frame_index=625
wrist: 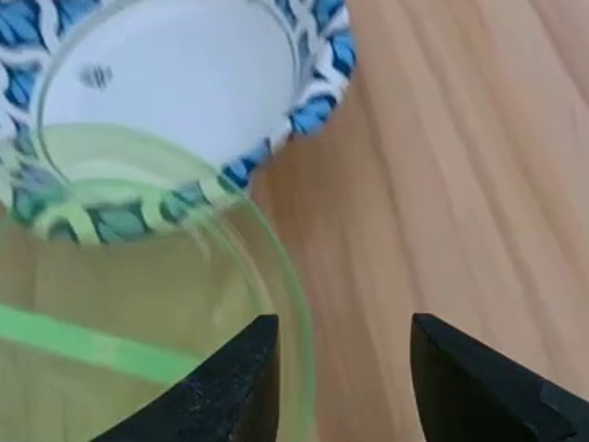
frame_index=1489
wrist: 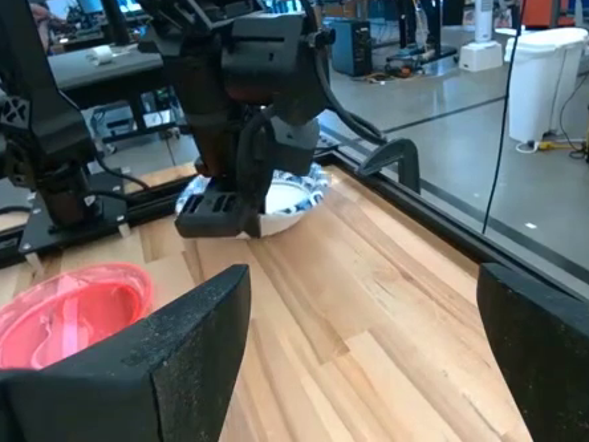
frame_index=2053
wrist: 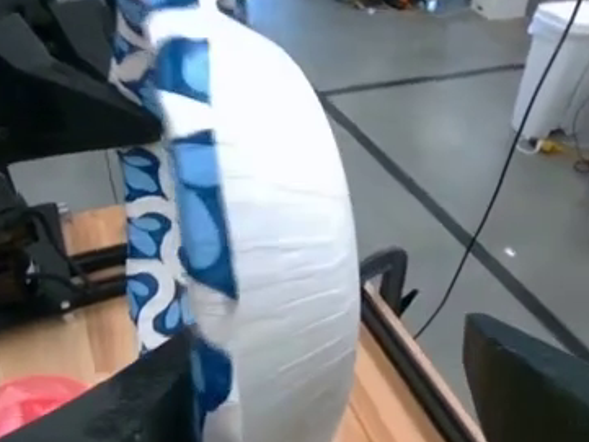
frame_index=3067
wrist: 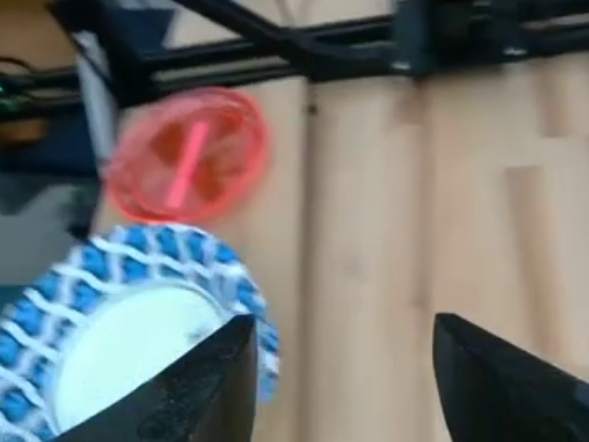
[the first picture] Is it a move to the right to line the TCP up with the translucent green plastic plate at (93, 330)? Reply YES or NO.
NO
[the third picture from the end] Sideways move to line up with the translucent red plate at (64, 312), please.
Left 272 millimeters
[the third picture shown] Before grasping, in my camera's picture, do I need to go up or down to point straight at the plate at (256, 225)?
Up
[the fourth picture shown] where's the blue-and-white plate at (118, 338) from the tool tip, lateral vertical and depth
Left 143 millimeters; down 143 millimeters; forward 238 millimeters
